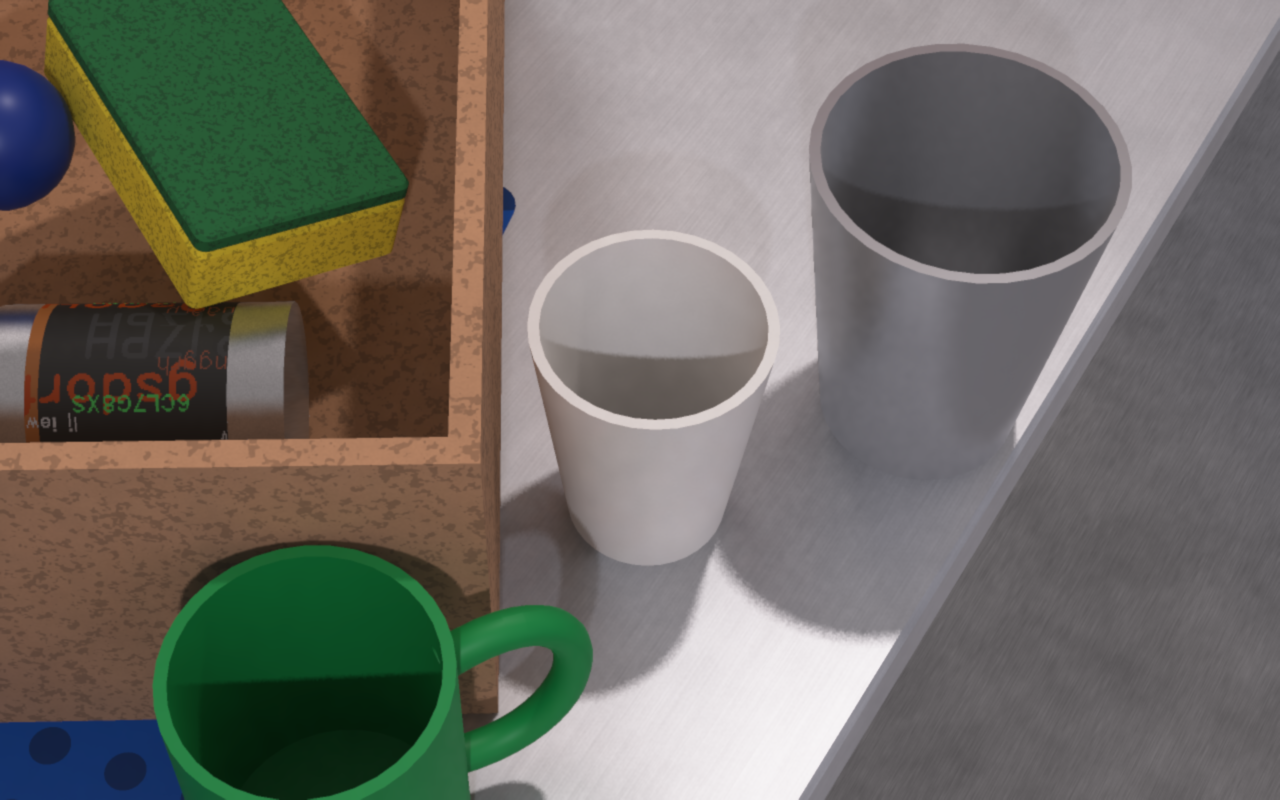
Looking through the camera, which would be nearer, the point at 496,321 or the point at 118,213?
the point at 496,321

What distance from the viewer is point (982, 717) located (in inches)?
59.42

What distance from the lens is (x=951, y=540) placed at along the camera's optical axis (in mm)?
597

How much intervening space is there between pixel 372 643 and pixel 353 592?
2.3cm

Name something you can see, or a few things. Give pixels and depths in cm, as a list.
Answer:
- sponge (225,140): 57.2 cm
- mug (343,683): 53.3 cm

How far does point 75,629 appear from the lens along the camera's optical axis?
0.518 metres

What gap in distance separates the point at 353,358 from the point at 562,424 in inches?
4.39

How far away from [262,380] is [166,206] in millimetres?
55

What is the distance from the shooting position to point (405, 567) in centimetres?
49.9

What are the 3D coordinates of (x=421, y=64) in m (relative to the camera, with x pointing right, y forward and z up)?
(-0.073, 0.699, 0.113)

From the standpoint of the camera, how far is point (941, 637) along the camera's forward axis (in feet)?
5.077

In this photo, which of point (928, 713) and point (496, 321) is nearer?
point (496, 321)

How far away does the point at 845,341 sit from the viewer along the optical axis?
0.568m

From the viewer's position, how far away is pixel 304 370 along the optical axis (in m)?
0.600

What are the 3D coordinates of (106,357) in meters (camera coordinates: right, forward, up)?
(-0.142, 0.556, 0.011)

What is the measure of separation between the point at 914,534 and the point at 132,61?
0.258 metres

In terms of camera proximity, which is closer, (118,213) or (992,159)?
(992,159)

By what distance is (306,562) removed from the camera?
48.5 centimetres
